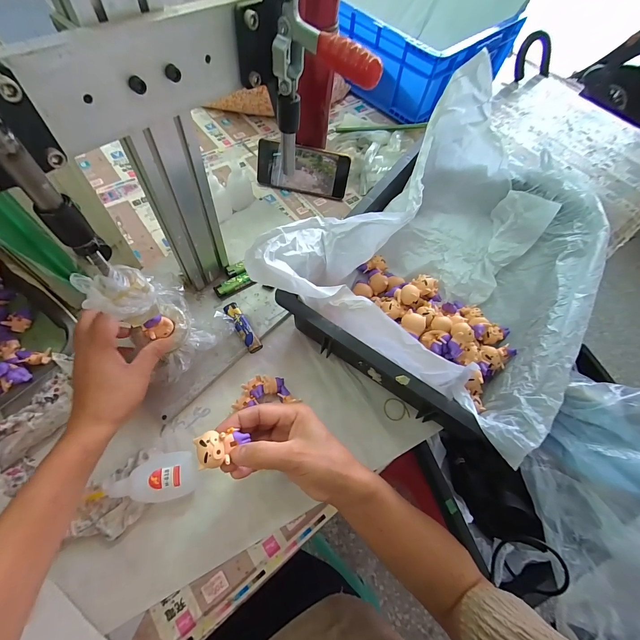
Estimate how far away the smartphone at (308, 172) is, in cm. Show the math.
Edge pixels: (257, 161), (348, 178)
Physical size parallel to the image plane ≈ 16.9 cm
Size in the image = √((348 - 257)² + (178 - 161)²) = 93 px
Focal length ≈ 310 px
Distance = focal length × physical size / size in the image = 310 × 16.9 / 93 = 56.3 cm
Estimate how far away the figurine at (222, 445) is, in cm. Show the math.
Edge pixels: (193, 441), (251, 441)
Physical size parallel to the image plane ≈ 5.2 cm
Size in the image = 251 - 193 = 58 px
Distance = focal length × physical size / size in the image = 310 × 5.2 / 58 = 27.8 cm
